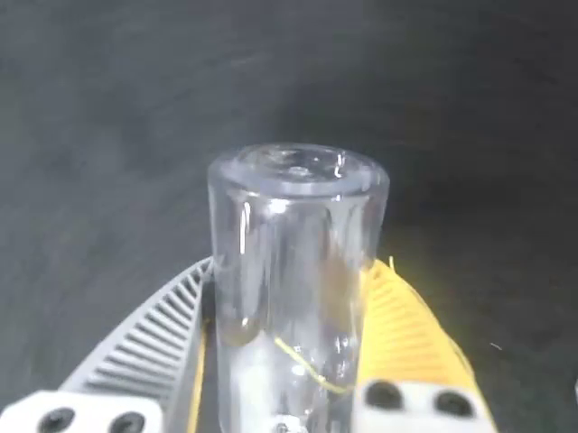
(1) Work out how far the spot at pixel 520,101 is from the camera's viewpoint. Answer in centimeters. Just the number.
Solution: 12.3
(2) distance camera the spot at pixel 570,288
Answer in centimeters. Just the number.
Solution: 14.2
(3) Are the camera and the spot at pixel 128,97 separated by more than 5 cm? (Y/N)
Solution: Y
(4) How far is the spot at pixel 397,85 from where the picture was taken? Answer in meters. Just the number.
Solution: 0.122
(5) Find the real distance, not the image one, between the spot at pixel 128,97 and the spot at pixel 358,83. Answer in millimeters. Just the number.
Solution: 69
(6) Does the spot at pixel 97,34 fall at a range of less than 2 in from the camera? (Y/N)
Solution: N
